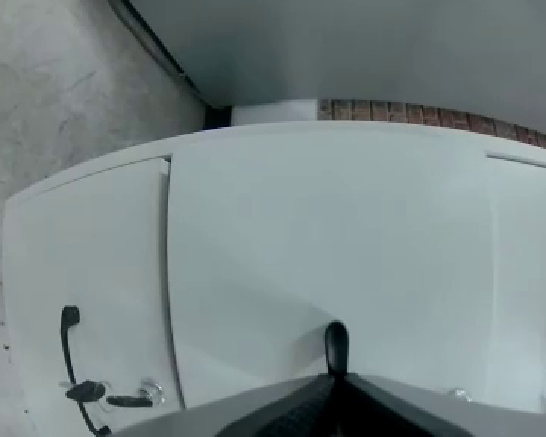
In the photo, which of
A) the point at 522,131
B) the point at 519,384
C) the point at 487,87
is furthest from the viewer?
the point at 522,131

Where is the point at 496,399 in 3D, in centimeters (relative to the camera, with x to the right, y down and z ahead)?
(14.2, 11.7, 7.2)

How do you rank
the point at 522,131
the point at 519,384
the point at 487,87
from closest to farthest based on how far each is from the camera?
the point at 519,384 < the point at 487,87 < the point at 522,131

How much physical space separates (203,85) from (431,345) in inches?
27.90

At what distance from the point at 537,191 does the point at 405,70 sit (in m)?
0.508

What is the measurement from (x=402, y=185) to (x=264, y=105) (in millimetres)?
662

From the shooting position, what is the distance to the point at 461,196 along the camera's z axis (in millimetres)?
101

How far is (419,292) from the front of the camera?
3.83 inches

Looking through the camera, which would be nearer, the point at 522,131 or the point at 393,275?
the point at 393,275

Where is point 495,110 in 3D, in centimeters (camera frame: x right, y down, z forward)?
(62.0, -37.2, 46.8)

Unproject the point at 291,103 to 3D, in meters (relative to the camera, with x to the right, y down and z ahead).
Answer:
(0.044, -0.342, 0.673)

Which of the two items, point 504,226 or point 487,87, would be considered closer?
point 504,226

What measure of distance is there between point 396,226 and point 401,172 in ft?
0.100

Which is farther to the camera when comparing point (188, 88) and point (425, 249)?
point (188, 88)

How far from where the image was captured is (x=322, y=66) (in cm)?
50.2

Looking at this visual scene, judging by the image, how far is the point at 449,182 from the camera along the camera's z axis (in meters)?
0.104

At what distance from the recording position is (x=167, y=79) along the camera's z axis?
51.8 cm

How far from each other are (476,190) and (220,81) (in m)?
0.636

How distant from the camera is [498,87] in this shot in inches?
15.13

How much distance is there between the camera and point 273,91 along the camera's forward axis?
620mm

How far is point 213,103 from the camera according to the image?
68.1cm

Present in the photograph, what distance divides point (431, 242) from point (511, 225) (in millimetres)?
66

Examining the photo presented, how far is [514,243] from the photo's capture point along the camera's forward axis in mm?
92
